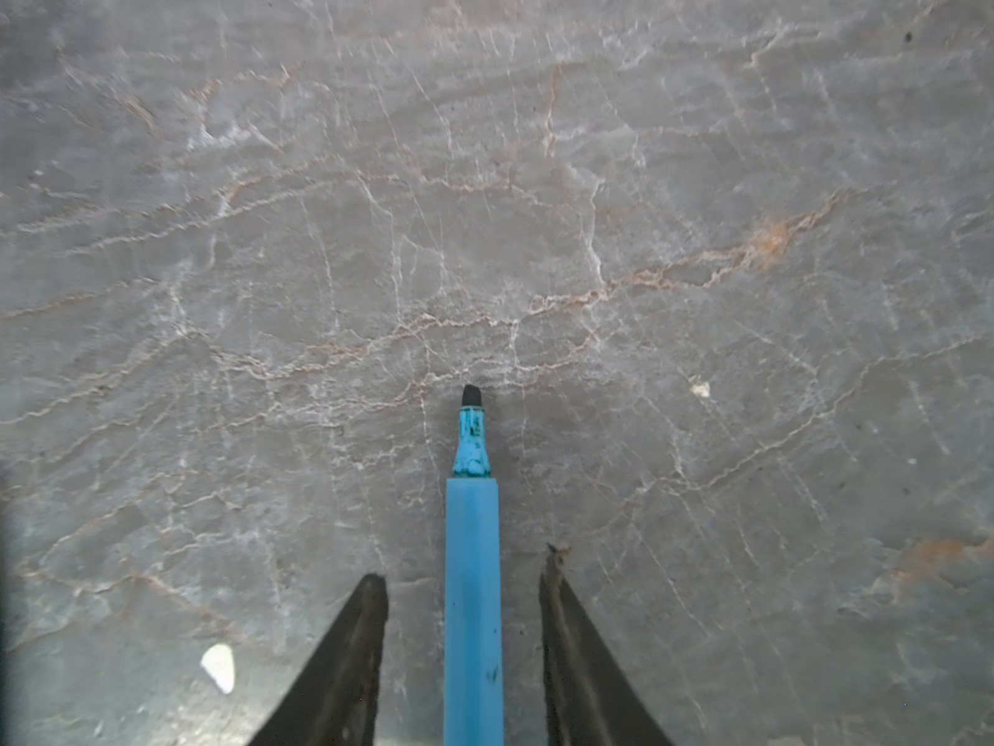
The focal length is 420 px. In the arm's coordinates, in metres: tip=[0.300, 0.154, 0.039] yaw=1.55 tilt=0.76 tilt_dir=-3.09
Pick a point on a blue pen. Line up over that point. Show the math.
Blue pen: at (473, 697)
Going straight down, the gripper lands at: (457, 584)
Error right in the picture: about 0.003 m
Error up in the picture: about -0.024 m
Picture right, in the arm's axes = (cos(yaw), sin(yaw)) = (cos(1.55), sin(1.55)) = (0.021, 1.000)
Picture up, in the arm's axes = (-sin(yaw), cos(yaw)) = (-1.000, 0.021)
Move = error right * picture right + error up * picture up = 0.003 * (0.021, 1.000) + (-0.024) * (-1.000, 0.021) = (0.024, 0.002) m
Target = tip + move = (0.300, 0.154) + (0.024, 0.002) = (0.324, 0.156) m
Length of the move = sqrt(0.024^2 + 0.002^2) = 0.024 m
Already lined up (within 0.02 m)? 0.024 >= 0.02, so no
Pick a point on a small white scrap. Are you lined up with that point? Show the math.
Small white scrap: at (217, 661)
Going straight down, the gripper lands at: (457, 584)
Error right in the picture: about -0.070 m
Error up in the picture: about -0.021 m
Picture right, in the arm's axes = (cos(yaw), sin(yaw)) = (cos(1.55), sin(1.55)) = (0.021, 1.000)
Picture up, in the arm's axes = (-sin(yaw), cos(yaw)) = (-1.000, 0.021)
Move = error right * picture right + error up * picture up = -0.070 * (0.021, 1.000) + (-0.021) * (-1.000, 0.021) = (0.020, -0.070) m
Target = tip + move = (0.300, 0.154) + (0.020, -0.070) = (0.320, 0.084) m
Length of the move = sqrt(0.020^2 + (-0.070)^2) = 0.073 m
Lined up (within 0.02 m)? 0.073 >= 0.02, so no
